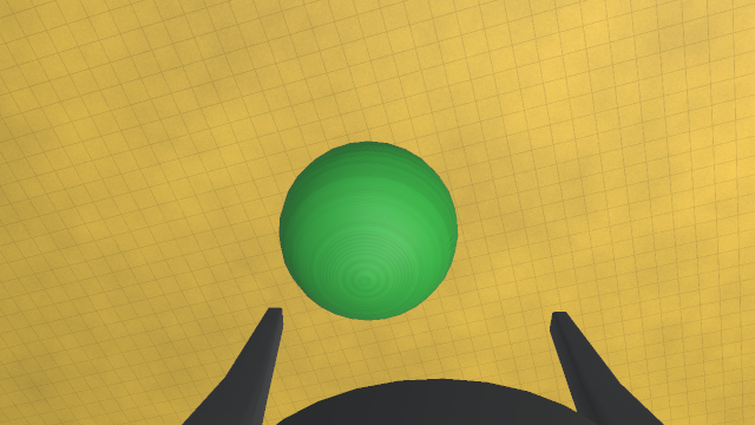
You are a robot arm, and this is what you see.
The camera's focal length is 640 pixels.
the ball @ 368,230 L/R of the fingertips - Left.
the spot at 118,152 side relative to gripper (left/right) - Left.
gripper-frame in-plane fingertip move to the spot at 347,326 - Left by 27 millimetres, down by 80 millimetres.
